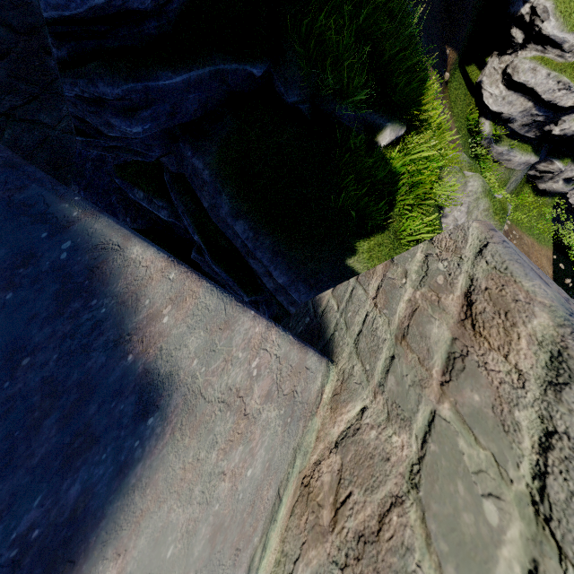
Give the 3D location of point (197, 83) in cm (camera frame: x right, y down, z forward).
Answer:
(-141, -321, 454)

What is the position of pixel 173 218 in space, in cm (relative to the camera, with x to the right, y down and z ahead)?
(-354, -214, 895)

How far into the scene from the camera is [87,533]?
674mm

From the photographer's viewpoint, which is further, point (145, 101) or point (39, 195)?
point (145, 101)

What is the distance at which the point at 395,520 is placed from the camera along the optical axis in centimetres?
60

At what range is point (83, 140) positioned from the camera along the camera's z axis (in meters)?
5.19

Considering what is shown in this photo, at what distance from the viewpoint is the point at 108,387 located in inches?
30.5

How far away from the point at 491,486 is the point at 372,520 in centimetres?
28

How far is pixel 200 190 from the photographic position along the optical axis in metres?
5.52

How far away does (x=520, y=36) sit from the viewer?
11.6 m

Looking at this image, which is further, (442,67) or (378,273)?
(442,67)

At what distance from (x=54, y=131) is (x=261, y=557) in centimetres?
196

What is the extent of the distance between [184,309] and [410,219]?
6328 mm

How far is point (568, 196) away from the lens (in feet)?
74.4

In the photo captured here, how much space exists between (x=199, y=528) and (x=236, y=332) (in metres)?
0.54

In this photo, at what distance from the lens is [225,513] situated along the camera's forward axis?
81 centimetres

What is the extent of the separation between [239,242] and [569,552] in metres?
5.38

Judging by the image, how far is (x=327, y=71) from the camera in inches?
200

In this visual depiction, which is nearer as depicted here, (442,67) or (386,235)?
(386,235)

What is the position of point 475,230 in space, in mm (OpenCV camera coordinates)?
(609, -184, 926)

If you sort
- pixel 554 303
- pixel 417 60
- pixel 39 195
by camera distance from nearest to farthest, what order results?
pixel 554 303 → pixel 39 195 → pixel 417 60

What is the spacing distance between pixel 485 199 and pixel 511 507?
1058 cm

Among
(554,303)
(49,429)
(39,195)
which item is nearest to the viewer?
(554,303)
